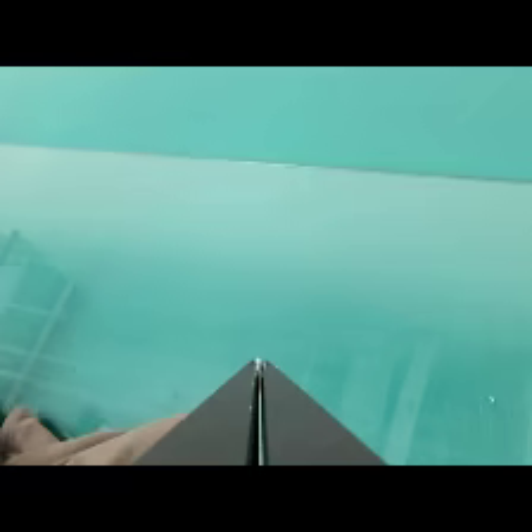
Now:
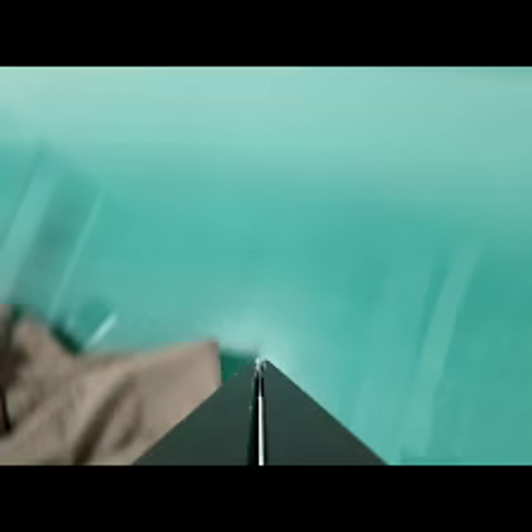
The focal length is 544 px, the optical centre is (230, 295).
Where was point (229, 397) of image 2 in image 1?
on the gripper
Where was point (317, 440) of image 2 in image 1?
on the gripper
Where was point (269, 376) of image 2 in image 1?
on the gripper
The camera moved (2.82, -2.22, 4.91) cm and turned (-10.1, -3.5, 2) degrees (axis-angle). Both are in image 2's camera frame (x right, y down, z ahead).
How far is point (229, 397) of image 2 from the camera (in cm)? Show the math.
In image 1: it moves with the camera, so can't triangulate
Depth by eye: about 13.7 cm
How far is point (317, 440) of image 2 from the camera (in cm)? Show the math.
In image 1: it moves with the camera, so can't triangulate
Depth by eye: about 11.5 cm
